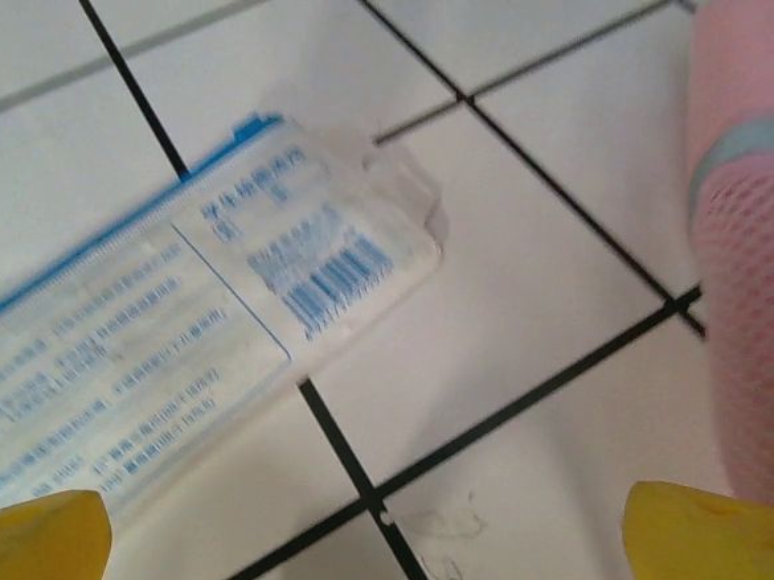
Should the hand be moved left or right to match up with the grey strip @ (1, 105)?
Left!
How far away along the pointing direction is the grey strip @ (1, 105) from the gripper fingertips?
Around 152 mm forward.
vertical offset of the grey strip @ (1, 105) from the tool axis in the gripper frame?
Move the gripper 58 mm up.
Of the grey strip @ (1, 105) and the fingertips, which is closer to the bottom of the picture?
The fingertips are nearer the bottom of the picture than the grey strip @ (1, 105).
